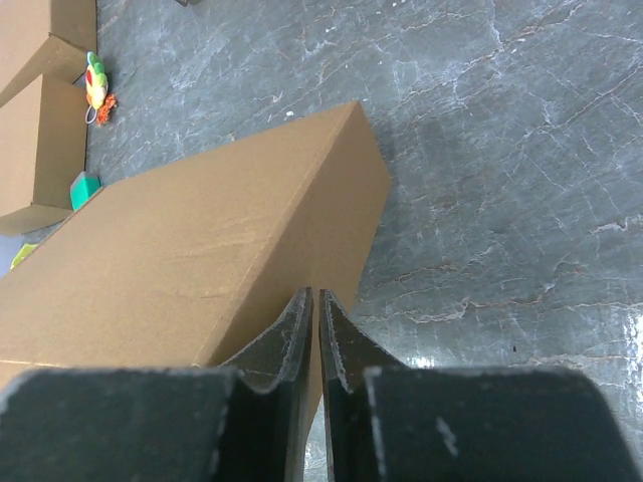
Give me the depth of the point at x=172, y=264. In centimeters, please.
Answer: Looks like 17 cm.
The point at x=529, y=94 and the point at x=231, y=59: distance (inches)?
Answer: The distance is about 11 in.
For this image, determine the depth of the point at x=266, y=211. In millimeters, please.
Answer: 173 mm, roughly.
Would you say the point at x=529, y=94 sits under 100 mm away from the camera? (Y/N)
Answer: N
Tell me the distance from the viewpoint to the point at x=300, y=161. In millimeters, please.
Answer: 198 mm from the camera.
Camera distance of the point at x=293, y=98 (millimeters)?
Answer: Looks like 342 mm.
